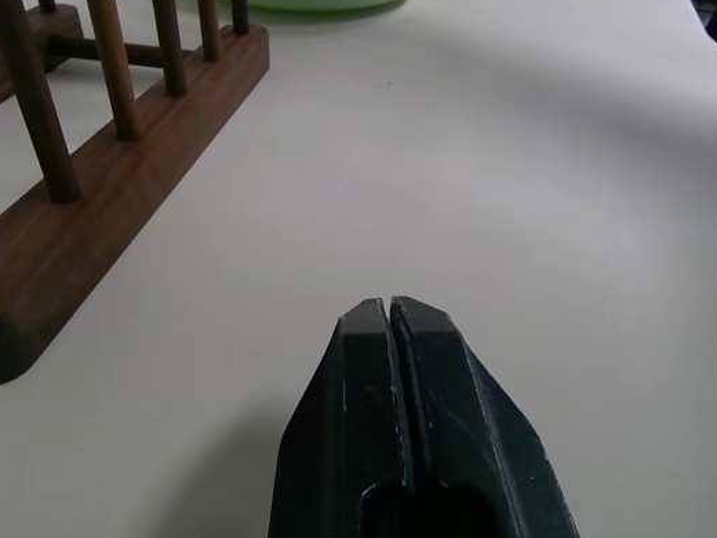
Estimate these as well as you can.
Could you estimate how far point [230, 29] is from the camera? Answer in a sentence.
The depth of point [230, 29] is 10.1 in.
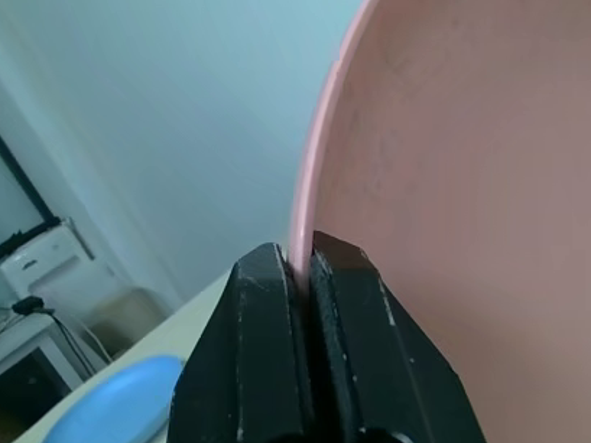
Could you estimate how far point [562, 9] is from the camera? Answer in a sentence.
The depth of point [562, 9] is 5.6 in.
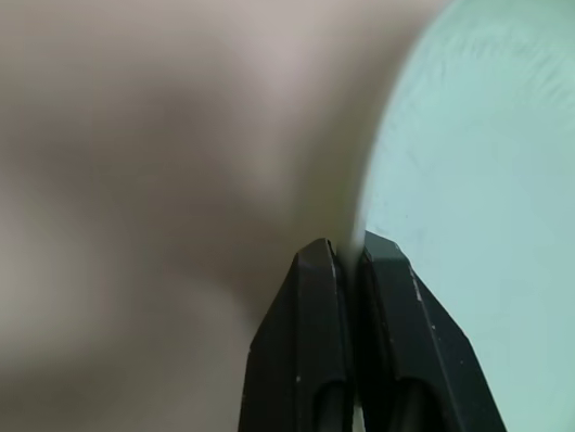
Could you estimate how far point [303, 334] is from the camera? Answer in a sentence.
The depth of point [303, 334] is 2.5 in.
